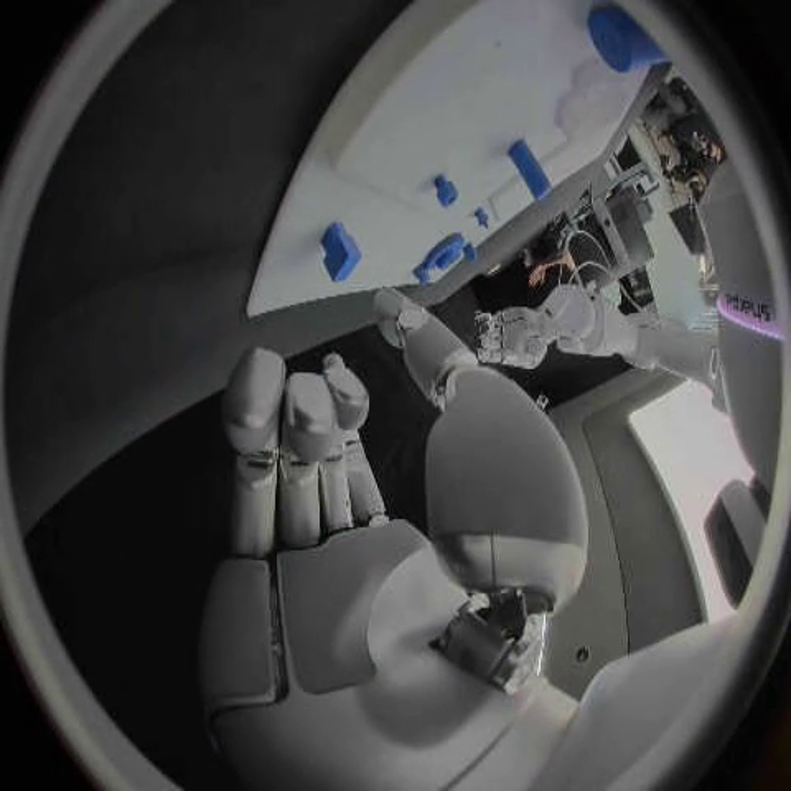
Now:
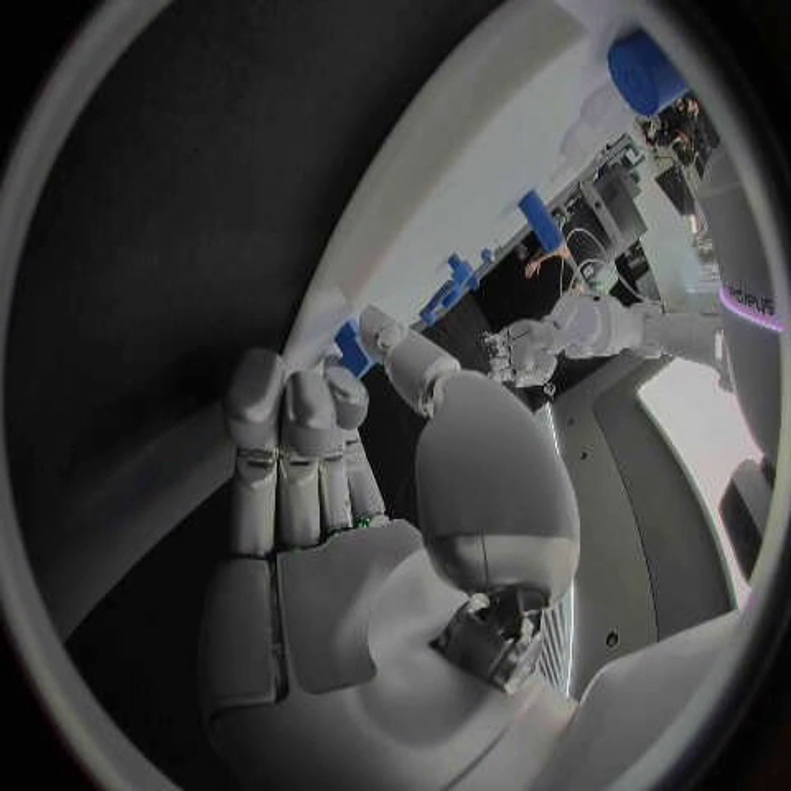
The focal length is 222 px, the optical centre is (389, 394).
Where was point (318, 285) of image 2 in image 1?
[309, 159]
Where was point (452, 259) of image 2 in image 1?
[438, 182]
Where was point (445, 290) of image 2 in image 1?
[440, 249]
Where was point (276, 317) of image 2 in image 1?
[268, 186]
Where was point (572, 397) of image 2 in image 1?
[563, 413]
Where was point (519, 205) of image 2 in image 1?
[509, 152]
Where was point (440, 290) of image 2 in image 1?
[435, 248]
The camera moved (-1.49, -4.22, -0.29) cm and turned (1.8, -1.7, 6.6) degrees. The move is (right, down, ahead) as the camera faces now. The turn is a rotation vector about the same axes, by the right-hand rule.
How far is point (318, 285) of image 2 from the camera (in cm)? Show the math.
Match in image 1: (309, 159)
Lens distortion: too large to triangulate
Estimated depth ~ 8.0 cm
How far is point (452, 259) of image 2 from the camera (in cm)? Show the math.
Match in image 1: (438, 182)
Lens distortion: too large to triangulate
Estimated depth ~ 11.9 cm
